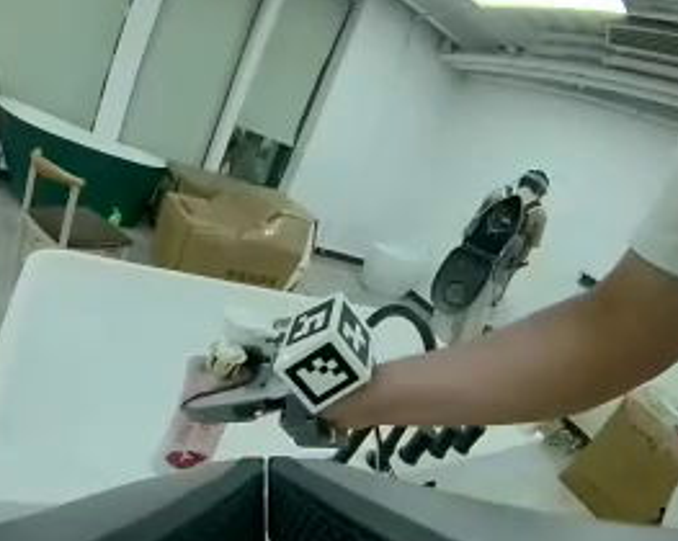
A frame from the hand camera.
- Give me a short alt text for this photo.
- An arm holds a device with a black-and-white marker cube over a white table while a person stands in the background.
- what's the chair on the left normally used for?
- It's normally used for sitting on.
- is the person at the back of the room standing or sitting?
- standing
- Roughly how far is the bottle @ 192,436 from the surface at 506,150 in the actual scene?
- 4.30 m.
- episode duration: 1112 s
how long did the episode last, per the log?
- The episode lasted 1112 s.
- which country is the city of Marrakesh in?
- Marrakesh is in Morocco.
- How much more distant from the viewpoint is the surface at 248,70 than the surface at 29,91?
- 0.90 m.
